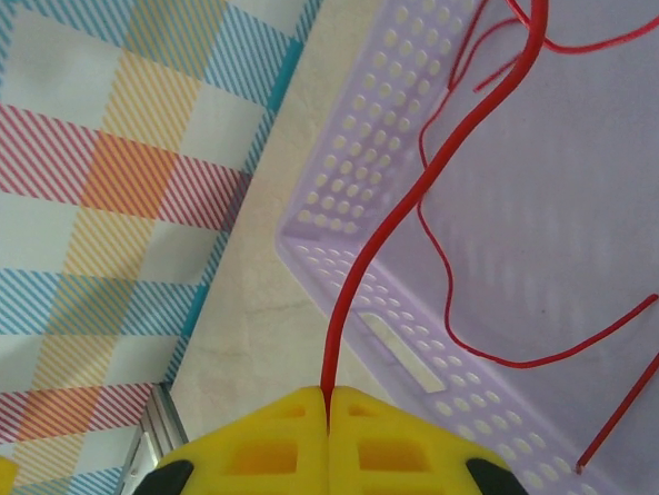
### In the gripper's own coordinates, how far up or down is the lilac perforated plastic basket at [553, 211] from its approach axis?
It's 0.8 in down.

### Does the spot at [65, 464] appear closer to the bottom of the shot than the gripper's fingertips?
Yes.

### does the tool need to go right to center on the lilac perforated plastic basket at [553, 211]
yes

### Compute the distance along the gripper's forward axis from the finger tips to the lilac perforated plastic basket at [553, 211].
Close to 6.6 in.

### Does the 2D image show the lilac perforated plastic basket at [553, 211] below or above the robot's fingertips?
The lilac perforated plastic basket at [553, 211] appears above the robot's fingertips in the 2D image.

